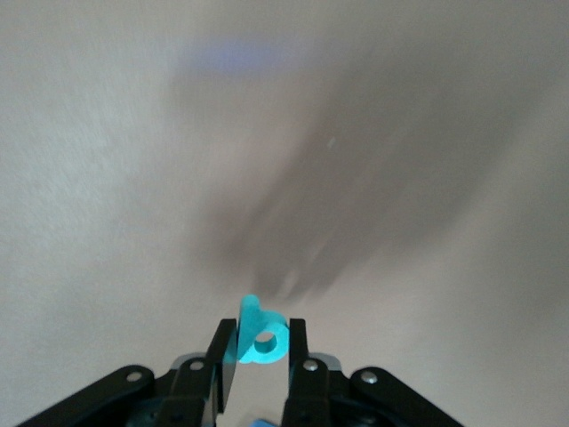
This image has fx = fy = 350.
Question: Depth estimate for the spot at pixel (542, 96), please. (Unit: m) Answer in JSON.
Answer: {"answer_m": 0.172}

Question: Depth estimate for the spot at pixel (488, 136), please. (Unit: m) Answer in JSON.
Answer: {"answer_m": 0.175}

Question: Depth estimate for the spot at pixel (108, 167), please. (Unit: m) Answer in JSON.
Answer: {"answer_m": 0.156}

Question: Depth estimate for the spot at pixel (94, 274), please. (Unit: m) Answer in JSON.
Answer: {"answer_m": 0.172}

Question: Depth estimate for the spot at pixel (137, 377), please. (Unit: m) Answer in JSON.
Answer: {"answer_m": 0.109}

Question: Depth estimate for the spot at pixel (164, 140), please. (Unit: m) Answer in JSON.
Answer: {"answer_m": 0.155}

Question: Let me check the distance from the spot at pixel (100, 151) to the spot at pixel (542, 96). (Unit: m) Answer in JSON.
Answer: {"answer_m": 0.216}

